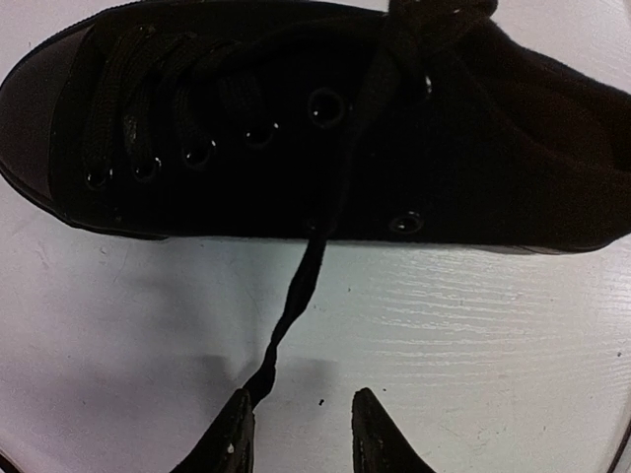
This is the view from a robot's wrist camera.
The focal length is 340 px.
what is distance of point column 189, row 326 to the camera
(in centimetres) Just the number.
12.2
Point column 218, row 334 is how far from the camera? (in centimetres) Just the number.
12.1
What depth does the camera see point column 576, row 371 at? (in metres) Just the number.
0.112
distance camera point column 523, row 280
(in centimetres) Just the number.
11.5
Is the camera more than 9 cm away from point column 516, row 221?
No
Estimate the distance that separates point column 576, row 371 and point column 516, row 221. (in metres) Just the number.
0.110
